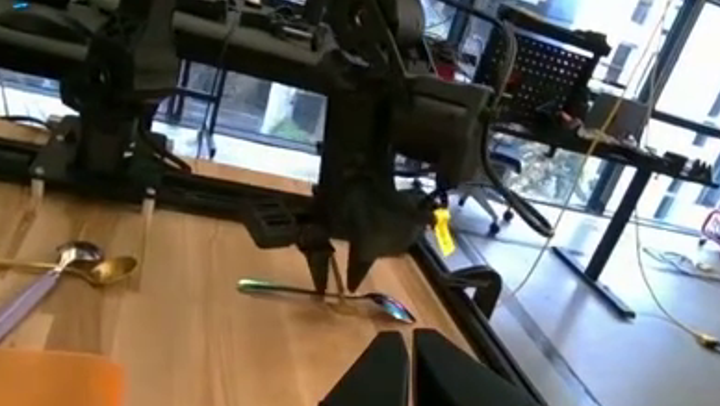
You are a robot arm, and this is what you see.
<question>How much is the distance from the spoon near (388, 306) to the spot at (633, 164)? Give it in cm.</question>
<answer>245.0</answer>
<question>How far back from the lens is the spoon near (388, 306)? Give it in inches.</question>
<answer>22.7</answer>
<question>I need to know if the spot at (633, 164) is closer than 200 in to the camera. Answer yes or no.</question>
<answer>Yes</answer>
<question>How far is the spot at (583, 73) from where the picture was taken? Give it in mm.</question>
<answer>2392</answer>
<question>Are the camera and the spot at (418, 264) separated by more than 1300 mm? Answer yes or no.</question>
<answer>No</answer>
